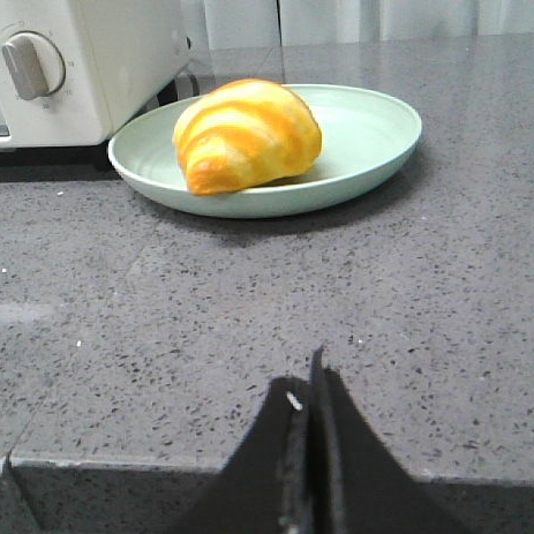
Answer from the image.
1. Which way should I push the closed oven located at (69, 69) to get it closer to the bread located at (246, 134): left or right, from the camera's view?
Right
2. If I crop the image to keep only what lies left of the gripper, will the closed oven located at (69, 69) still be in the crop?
Yes
